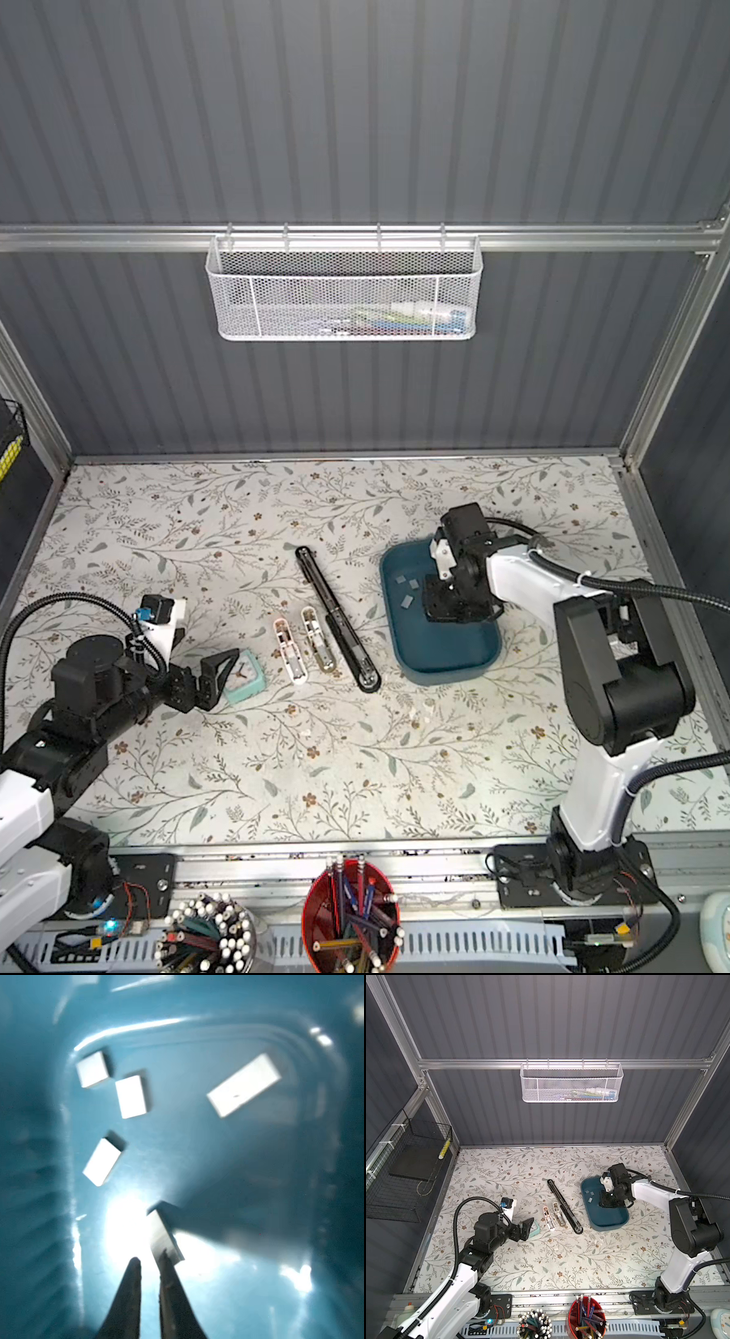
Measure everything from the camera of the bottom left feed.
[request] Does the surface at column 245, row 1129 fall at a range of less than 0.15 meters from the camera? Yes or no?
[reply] Yes
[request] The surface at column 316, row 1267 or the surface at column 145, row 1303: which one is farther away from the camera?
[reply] The surface at column 145, row 1303
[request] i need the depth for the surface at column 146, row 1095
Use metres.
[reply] Around 0.101 meters
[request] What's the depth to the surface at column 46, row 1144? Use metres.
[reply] Around 0.107 meters
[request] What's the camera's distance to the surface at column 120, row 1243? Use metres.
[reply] Around 0.122 meters
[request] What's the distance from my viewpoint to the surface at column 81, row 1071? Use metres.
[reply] Around 0.099 meters
